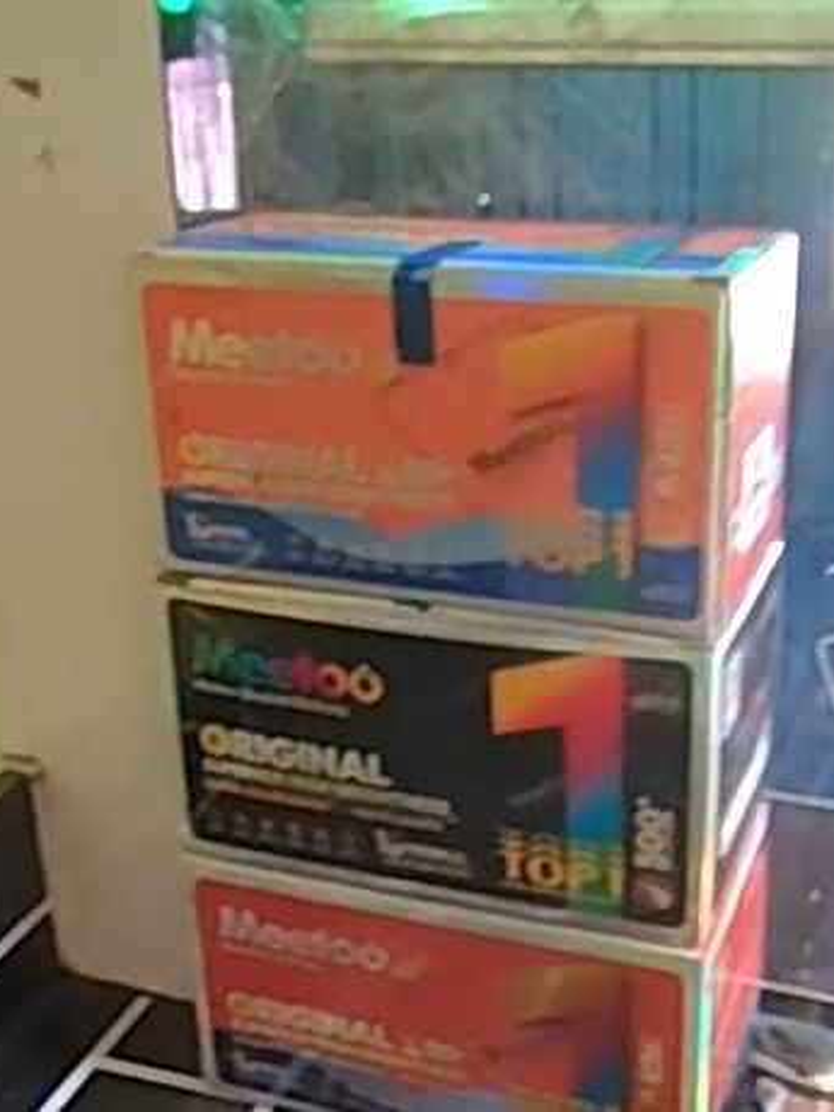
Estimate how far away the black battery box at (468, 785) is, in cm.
47.1
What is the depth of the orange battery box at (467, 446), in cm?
44.9
